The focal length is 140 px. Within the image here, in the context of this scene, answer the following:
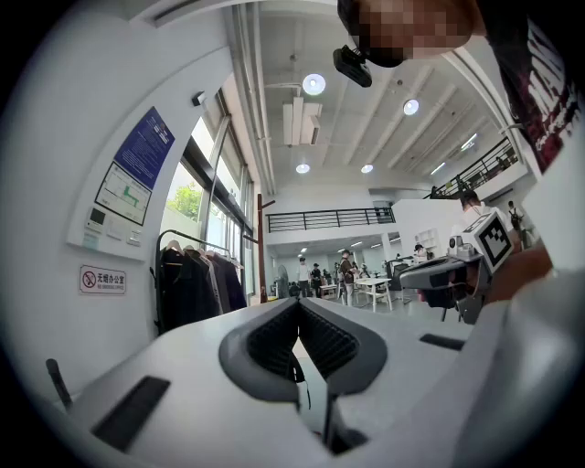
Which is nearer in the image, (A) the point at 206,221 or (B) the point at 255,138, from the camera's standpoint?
(A) the point at 206,221

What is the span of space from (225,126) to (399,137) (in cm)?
630.7

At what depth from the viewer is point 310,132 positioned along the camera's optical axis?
3.36m

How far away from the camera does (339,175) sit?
241.08 inches

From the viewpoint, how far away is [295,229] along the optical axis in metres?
5.52

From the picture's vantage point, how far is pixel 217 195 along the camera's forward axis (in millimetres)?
2009

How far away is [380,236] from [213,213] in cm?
633.4

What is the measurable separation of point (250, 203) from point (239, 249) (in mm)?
2053

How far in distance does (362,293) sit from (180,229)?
4775 mm

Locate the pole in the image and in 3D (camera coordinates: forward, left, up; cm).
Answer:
(260, 247), at (73.6, 18.2, -8.0)

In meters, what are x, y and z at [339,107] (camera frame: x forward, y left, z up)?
(3.280, -1.396, 3.874)

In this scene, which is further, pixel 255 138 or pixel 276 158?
pixel 276 158

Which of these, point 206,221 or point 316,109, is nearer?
point 206,221

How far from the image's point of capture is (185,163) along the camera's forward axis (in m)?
1.22

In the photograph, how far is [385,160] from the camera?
5548 millimetres

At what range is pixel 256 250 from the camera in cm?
414.4

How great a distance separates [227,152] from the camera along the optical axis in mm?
2772

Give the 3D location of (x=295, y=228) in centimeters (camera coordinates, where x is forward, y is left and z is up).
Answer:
(553.3, -5.5, 18.3)
